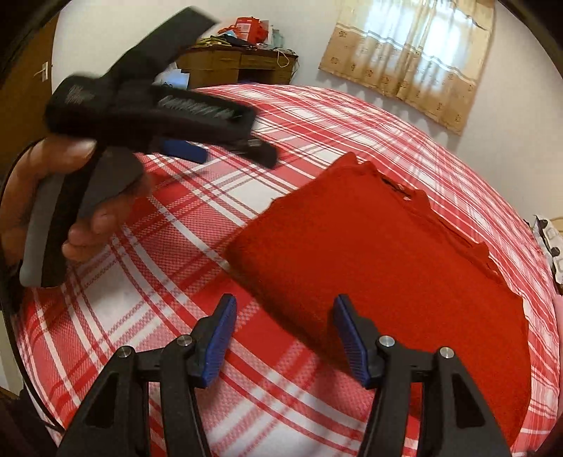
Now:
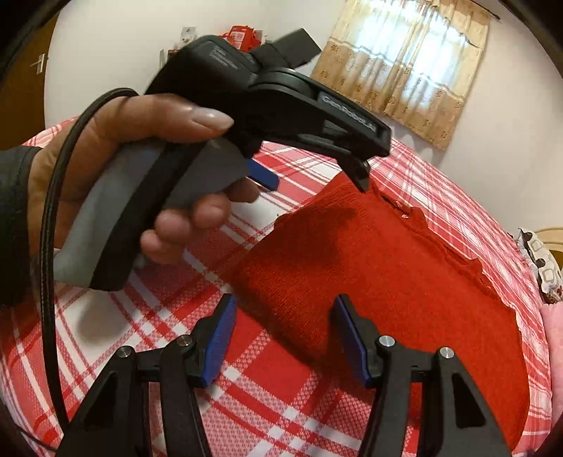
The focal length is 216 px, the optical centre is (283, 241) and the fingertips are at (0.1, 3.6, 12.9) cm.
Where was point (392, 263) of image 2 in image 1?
[392, 247]
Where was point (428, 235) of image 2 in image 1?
[431, 217]
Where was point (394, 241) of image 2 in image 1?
[394, 224]
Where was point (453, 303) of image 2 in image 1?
[455, 289]
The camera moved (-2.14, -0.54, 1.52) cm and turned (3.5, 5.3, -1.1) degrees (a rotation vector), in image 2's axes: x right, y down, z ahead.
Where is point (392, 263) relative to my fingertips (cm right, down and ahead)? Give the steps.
Match in image 1: (392, 247)
Lens distortion: too large to triangulate
Depth ≈ 16.9 cm
Right of the camera ≈ 9.4 cm
Down from the camera ≈ 1.9 cm
From the fingertips = (right, down, depth) − fingertips = (9.4, 1.9, 16.9) − (0.1, 3.6, 12.9) = (9.3, -1.7, 4.0) cm
If I closed now, would that point be between the fingertips? no
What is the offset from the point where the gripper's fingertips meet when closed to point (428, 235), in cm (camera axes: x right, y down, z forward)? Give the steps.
Match in image 1: (431, 217)
Lens distortion: large, but it has little effect on this depth
Corrected for the turn = (431, 217) rotated by (-3.5, -5.3, 1.1) degrees = (403, 234)
Disparity in x = 403 − 428 = -25 px
Pixels from centre = 403 − 283 = 120 px
Depth = (focal length × move right − pixels from centre × move ahead) / disparity = (216 × (-2.14) − 120 × 1.52) / (-25) = (-462.24 − 182.4) / (-25) = -644.64 / (-25) = 25.8 cm
Right of the camera ≈ 20.6 cm
Down from the camera ≈ -1.0 cm
From the fingertips = (right, down, depth) − fingertips = (20.6, -1.0, 25.8) − (0.1, 3.6, 12.9) = (20.5, -4.6, 12.9) cm
If I closed now, would that point be between the fingertips? no
